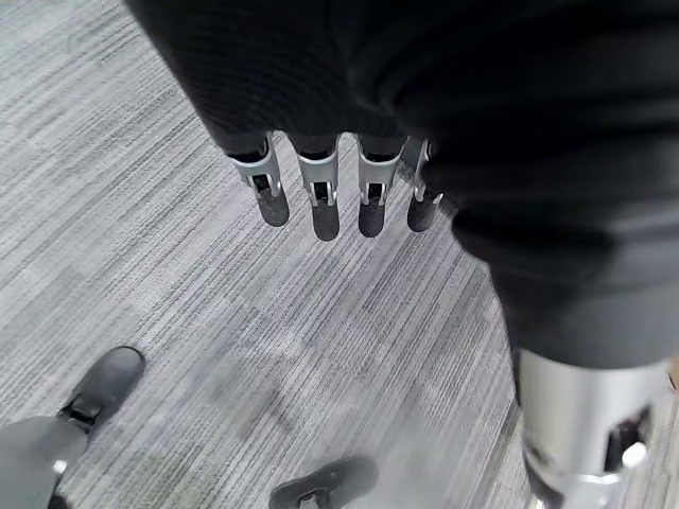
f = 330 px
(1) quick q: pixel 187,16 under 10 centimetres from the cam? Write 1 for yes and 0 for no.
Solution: 1
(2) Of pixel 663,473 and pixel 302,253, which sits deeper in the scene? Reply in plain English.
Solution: Given pixel 663,473 and pixel 302,253, the farther one from the lens is pixel 663,473.
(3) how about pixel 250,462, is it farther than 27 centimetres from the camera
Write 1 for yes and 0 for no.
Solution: 1
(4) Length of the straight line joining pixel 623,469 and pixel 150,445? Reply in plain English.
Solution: In the real scene, pixel 623,469 and pixel 150,445 are separated by 57.2 centimetres, point to point.
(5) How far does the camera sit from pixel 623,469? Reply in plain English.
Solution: The distance from the camera to pixel 623,469 is 8.7 centimetres.
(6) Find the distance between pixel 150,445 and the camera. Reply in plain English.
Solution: Looking through the camera, pixel 150,445 is about 48.5 centimetres away.
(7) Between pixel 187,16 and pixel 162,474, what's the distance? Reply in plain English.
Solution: A string stretched from pixel 187,16 to pixel 162,474 would measure 59.5 centimetres.
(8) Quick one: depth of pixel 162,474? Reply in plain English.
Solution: Measured from the camera, pixel 162,474 is 48.5 centimetres away.
